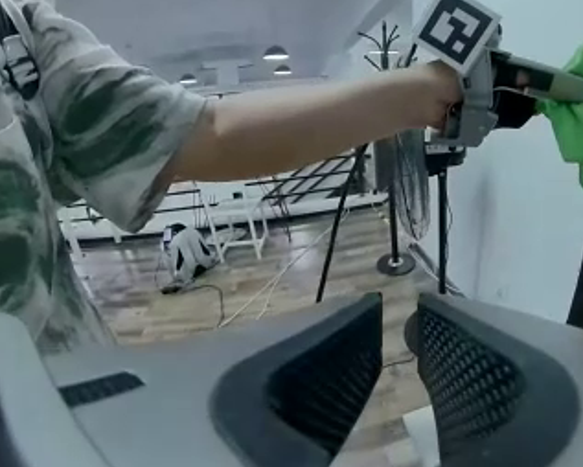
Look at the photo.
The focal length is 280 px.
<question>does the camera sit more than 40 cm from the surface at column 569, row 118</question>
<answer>No</answer>
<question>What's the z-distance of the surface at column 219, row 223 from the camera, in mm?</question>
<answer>Around 2917 mm</answer>
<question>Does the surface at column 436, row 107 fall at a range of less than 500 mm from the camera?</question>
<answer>Yes</answer>
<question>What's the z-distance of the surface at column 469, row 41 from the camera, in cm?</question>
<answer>Around 16.7 cm</answer>
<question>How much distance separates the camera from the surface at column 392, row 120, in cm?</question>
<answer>Around 26.5 cm</answer>
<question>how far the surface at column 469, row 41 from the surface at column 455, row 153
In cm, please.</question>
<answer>Around 85.9 cm</answer>
